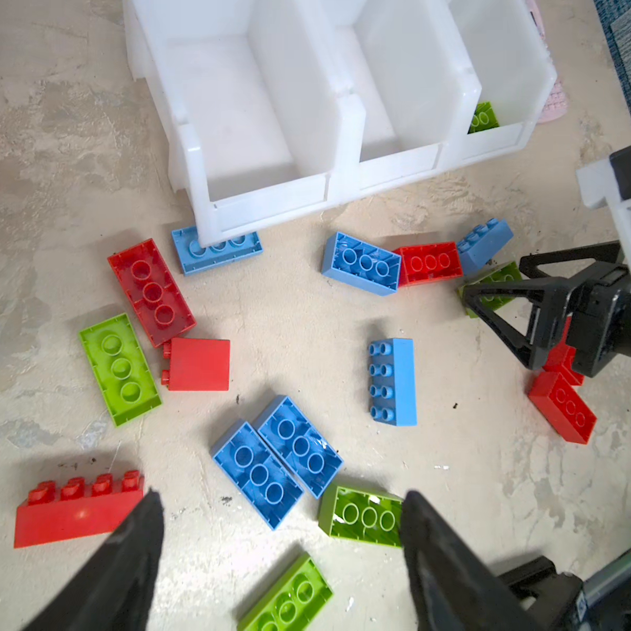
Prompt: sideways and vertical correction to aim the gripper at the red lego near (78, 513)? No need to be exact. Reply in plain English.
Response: Jog 111 mm left and 98 mm down.

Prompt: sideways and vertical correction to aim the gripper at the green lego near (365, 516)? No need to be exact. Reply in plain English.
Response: Jog 67 mm right and 169 mm down.

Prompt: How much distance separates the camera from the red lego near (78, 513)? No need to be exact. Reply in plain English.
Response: It's 197 mm away.

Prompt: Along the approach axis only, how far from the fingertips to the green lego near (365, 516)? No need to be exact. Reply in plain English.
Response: About 112 mm.

